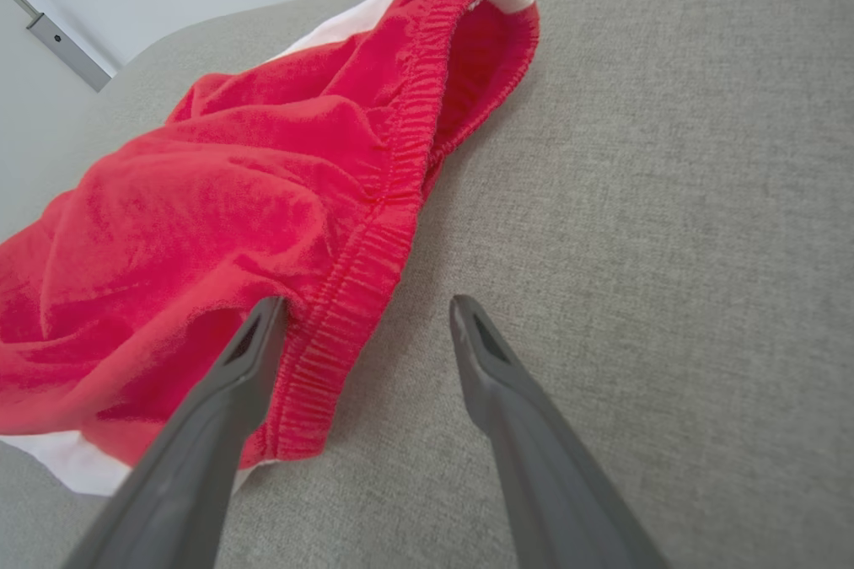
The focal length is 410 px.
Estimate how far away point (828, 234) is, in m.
0.100
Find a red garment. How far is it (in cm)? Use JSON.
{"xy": [195, 233], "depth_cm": 13.4}
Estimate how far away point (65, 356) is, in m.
0.150
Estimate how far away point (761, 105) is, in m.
0.125
